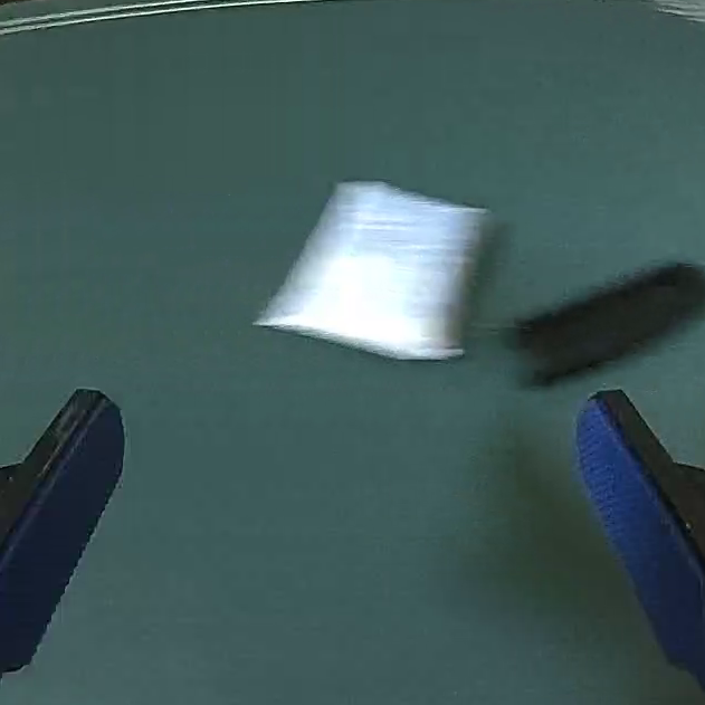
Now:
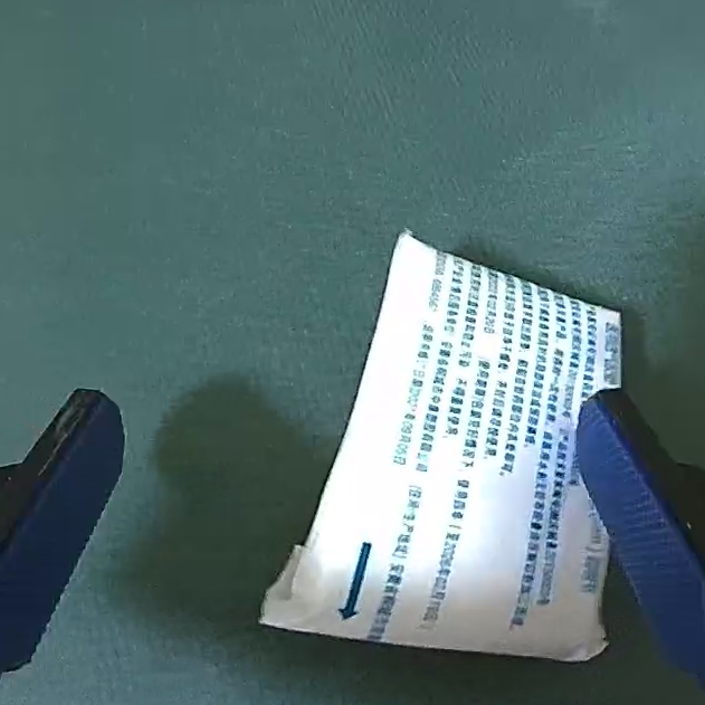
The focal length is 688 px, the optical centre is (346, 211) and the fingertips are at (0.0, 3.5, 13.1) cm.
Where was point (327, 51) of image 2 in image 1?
[356, 131]
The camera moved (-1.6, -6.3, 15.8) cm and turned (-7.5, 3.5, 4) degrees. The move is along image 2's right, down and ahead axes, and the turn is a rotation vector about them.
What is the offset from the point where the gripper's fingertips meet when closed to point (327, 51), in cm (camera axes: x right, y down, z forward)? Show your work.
Same point in image 1: (356, 131)
Lens distortion: small
Corrected for the turn = (356, 131) rotated by (7.5, -3.5, -4) degrees = (305, 39)
Parallax in x = 305 - 327 = -22 px
Pixels from centre = 305 - 346 = -41 px
Depth = (focal length * move right - pixels from centre * move ahead) / parallax = (688 * (-1.6) - (-41) * 15.8) / (-22) = (-1100.8 - (-647.8)) / (-22) = -453 / (-22) = 20.6 cm
Right of the camera = (x - centre x) * depth / focal length = (327 - 346) * 20.6 / 688 = -0.6 cm
Down from the camera = (y - centre y) * depth / focal length = (51 - 211) * 20.6 / 688 = -4.8 cm
From the fingertips = (right, down, depth) - fingertips = (-0.6, -4.8, 20.6) - (0.0, 3.5, 13.1) = (-0.6, -8.3, 7.5) cm
Between the fingers? no
